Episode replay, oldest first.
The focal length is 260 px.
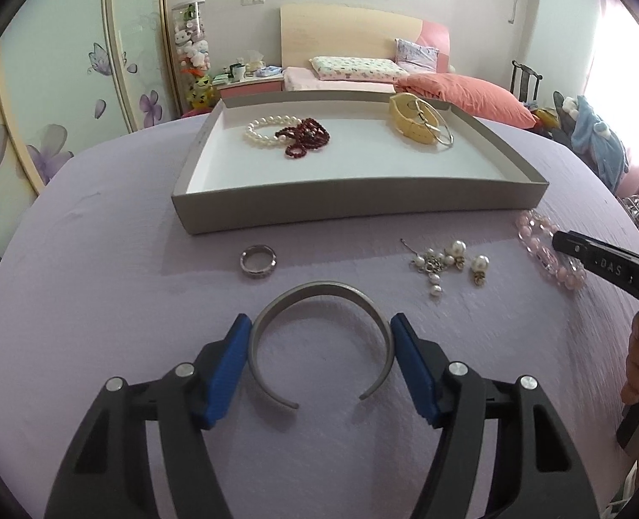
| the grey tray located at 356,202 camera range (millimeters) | 165 |
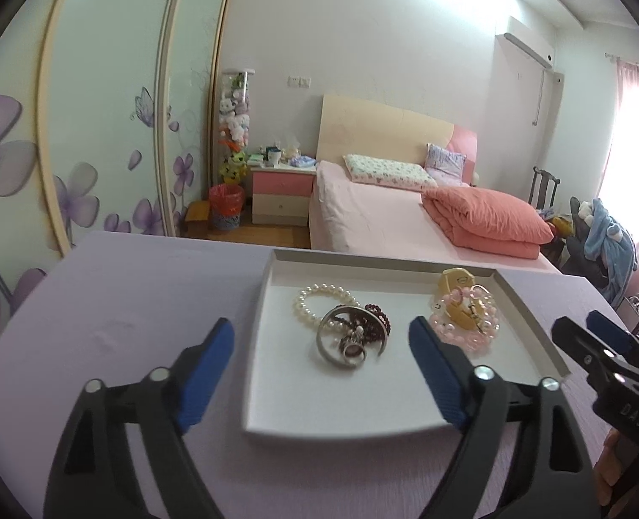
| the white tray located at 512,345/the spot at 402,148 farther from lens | spot at 402,148 |
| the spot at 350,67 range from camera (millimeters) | 1644 |
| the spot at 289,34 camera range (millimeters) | 1447 |
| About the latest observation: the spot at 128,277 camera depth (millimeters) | 262 |
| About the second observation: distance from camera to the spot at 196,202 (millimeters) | 1677 |
